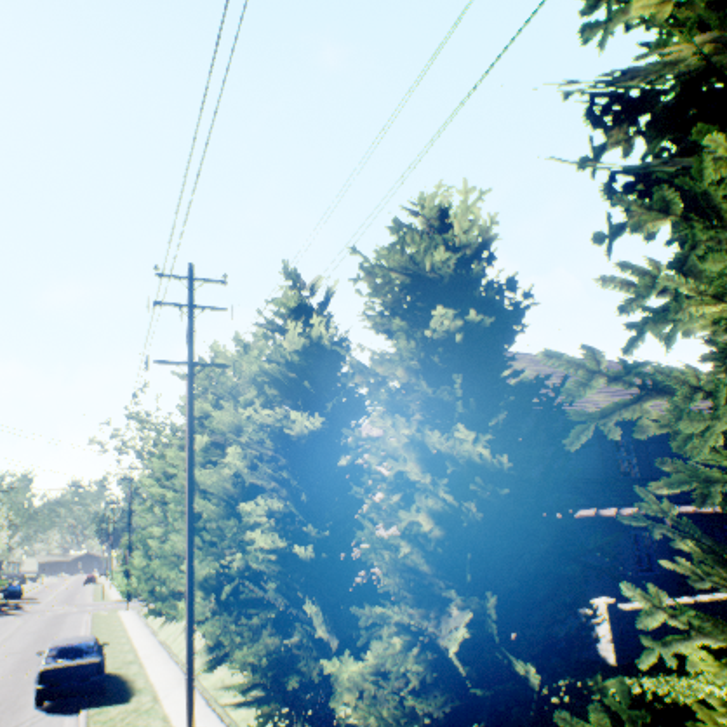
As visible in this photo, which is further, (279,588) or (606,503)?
(606,503)

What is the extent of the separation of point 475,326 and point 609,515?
1187cm

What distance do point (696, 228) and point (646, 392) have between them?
3.93ft

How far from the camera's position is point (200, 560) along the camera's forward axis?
15648mm

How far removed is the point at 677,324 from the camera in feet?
12.4

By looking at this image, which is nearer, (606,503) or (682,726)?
(682,726)

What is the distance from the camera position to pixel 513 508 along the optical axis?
645 centimetres

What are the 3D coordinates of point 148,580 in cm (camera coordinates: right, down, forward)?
(-1238, 1250, 2994)

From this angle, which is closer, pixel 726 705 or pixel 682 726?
pixel 726 705

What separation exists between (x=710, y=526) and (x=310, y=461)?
1883 cm

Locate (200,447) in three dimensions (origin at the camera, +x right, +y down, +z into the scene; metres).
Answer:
(-6.80, 3.55, 22.22)

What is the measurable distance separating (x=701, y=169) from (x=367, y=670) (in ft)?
21.2

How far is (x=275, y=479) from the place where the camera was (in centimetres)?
1235

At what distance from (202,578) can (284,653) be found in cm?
586

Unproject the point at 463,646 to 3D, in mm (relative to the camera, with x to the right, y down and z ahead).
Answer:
(1175, 3430, 6675)

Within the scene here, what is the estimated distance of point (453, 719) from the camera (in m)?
6.48

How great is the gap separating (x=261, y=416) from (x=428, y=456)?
6.40 m

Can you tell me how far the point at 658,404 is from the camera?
991 inches

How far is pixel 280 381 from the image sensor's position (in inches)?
514

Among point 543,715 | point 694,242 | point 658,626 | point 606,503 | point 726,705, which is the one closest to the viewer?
point 694,242

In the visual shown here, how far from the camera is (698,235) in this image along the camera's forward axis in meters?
3.68

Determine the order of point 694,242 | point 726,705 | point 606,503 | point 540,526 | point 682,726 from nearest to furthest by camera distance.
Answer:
point 694,242 < point 726,705 < point 540,526 < point 682,726 < point 606,503

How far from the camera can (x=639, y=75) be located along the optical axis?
4.21 meters
